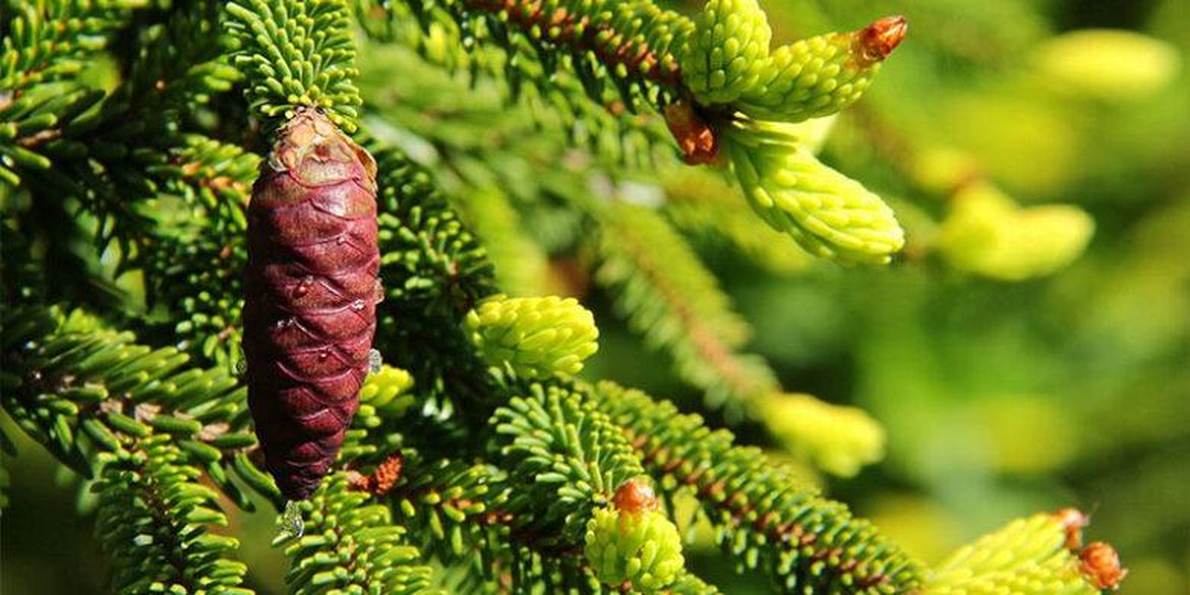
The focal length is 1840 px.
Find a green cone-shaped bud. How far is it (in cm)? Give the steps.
Pixel: (810, 197)
Edges: (725, 130), (891, 255)
Apparent span = √((891 − 725)² + (255 − 130)²) = 208 px
Actual span ≈ 2.9 cm
Depth = focal length × actual span / apparent span = 1840 × 2.9 / 208 = 25.7 cm
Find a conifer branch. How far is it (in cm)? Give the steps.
Pixel: (678, 305)
Edges: (604, 212), (749, 397)
Apparent span = √((749 − 604)² + (397 − 212)²) = 235 px
Actual span ≈ 5.0 cm
Depth = focal length × actual span / apparent span = 1840 × 5.0 / 235 = 39.1 cm
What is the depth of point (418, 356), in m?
0.277
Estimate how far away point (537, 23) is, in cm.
27.4
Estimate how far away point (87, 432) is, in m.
0.262
